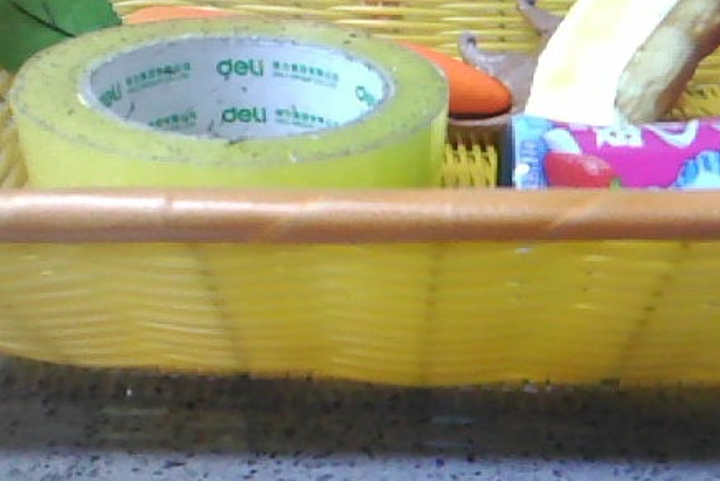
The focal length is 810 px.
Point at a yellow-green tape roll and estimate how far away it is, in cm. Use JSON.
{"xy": [184, 103], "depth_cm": 25.1}
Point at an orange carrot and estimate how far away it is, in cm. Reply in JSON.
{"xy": [478, 95], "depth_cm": 30.9}
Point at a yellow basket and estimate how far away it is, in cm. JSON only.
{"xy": [456, 285], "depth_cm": 15.2}
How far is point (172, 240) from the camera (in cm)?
13.8
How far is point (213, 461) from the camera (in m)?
0.18
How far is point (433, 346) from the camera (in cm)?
17.5
